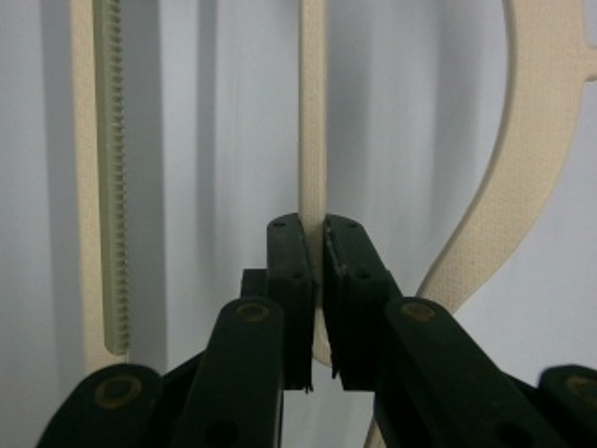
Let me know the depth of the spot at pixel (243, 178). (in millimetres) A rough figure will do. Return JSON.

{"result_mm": 141}

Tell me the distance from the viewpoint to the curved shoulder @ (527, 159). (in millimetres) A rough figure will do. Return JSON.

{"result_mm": 85}

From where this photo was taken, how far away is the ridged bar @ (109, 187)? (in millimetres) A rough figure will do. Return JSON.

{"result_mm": 89}

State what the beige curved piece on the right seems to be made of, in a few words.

Beige plastic or similar molded material

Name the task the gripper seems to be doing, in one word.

Grasping

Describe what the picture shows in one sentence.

A black two-fingered gripper is closed around the middle bar of what looks like a beige hanger, in front of a pale surface.

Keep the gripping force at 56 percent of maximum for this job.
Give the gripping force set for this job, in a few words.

56 percent of maximum

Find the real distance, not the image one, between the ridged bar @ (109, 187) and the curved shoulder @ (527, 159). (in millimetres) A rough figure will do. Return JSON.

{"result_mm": 89}

